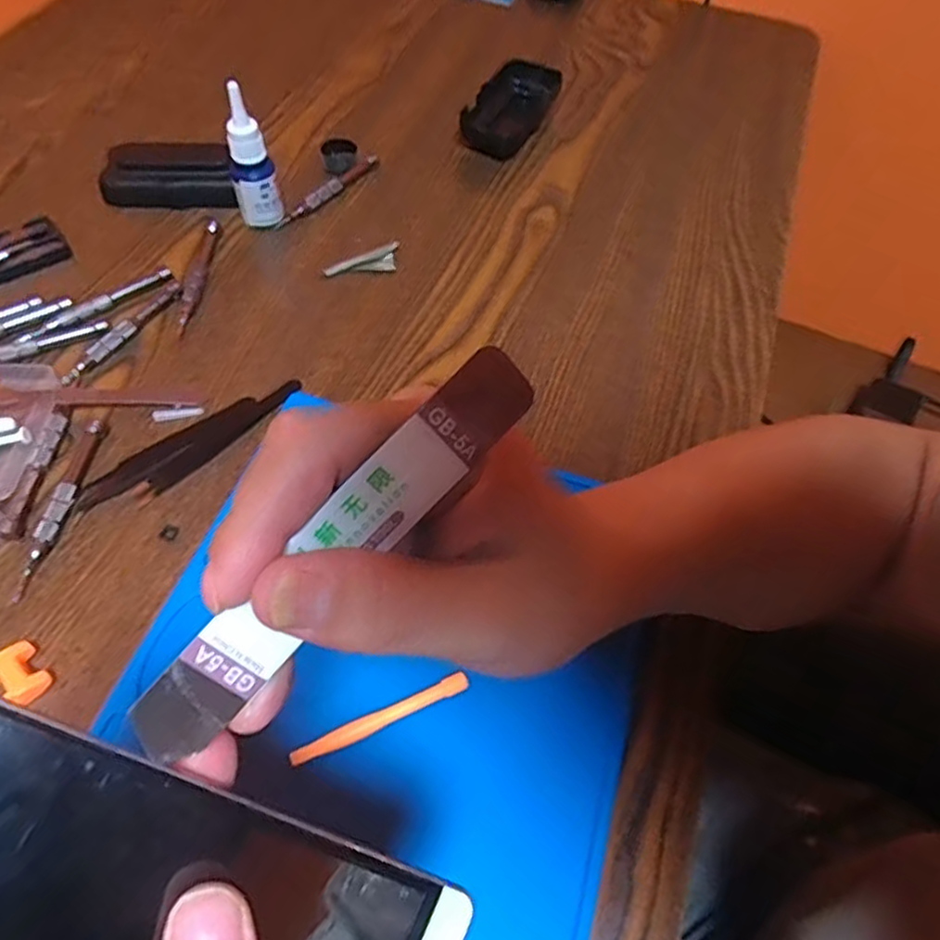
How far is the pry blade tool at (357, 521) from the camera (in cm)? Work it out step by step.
Edge pixels: (139, 746), (520, 371)
Physical size across the line of sight ≈ 12.2 cm
Size in pixels = √((520 − 139)² + (746 − 371)²) = 535 px
Focal length ≈ 670 px
Distance from the camera = focal length × physical size ÷ size in pixels = 670 × 12.2 ÷ 535 = 15.3 cm
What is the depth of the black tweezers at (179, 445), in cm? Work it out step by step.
Edge pixels: (74, 507), (300, 389)
Physical size across the line of sight ≈ 14.4 cm
Size in pixels = √((300 − 74)² + (507 − 389)²) = 255 px
Distance from the camera = focal length × physical size ÷ size in pixels = 670 × 14.4 ÷ 255 = 37.8 cm
